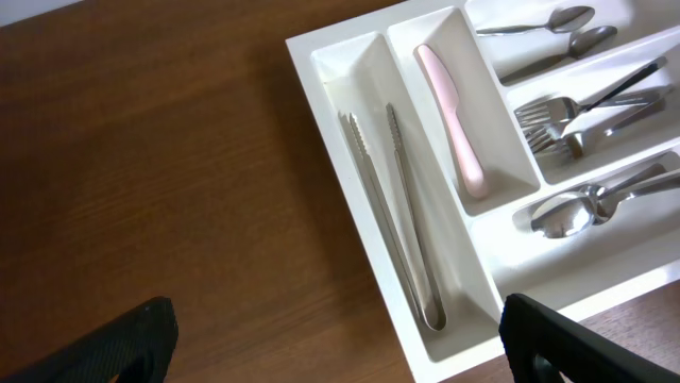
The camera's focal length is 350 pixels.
<question>Specify the displacement of the fingertips to the spoon @ (x=584, y=42), resolved along the gripper's left-right, up-down and forward-back axes. No need to be exact. Spell it out.</question>
<answer>Right: twenty-seven centimetres, up: five centimetres, forward: thirty-five centimetres.</answer>
<question>Before grasping the pink knife @ (x=436, y=69), should you move the gripper right?</question>
<answer>Yes.</answer>
<question>Is the fork @ (x=556, y=111) right of the gripper or left of it?</question>
<answer>Right.</answer>
<question>Figure out whether the thin metal utensil @ (x=423, y=288) lies left or right of the hand.</question>
<answer>Right.</answer>
<question>The fork @ (x=556, y=111) is how far from the camera? No need to be exact. Spell it out.</question>
<answer>Thirty-six centimetres.</answer>
<question>What is the remaining forward travel for the fingers to reach the pink knife @ (x=436, y=69)? No need to be exact. Spell it out.</question>
<answer>Thirty-two centimetres.</answer>
<question>How far does the arm still need to advance before the fingertips are even with the thin metal utensil @ (x=423, y=288)? No need to be exact. Spell it out.</question>
<answer>Nineteen centimetres.</answer>
